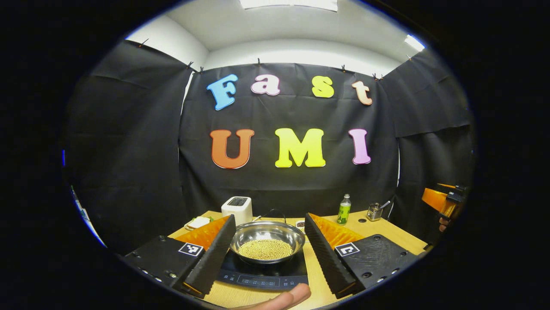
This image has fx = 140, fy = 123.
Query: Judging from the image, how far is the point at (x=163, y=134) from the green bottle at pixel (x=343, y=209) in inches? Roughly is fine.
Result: 46 inches.
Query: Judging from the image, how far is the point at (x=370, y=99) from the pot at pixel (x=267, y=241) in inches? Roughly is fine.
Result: 49 inches.
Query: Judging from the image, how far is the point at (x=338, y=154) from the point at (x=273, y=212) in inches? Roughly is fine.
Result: 24 inches.
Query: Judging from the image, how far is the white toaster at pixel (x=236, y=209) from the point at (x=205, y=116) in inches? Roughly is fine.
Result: 30 inches.
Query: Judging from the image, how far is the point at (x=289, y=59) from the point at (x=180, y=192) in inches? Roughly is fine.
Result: 60 inches.
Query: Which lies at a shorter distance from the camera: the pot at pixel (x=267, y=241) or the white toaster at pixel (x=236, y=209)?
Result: The pot.
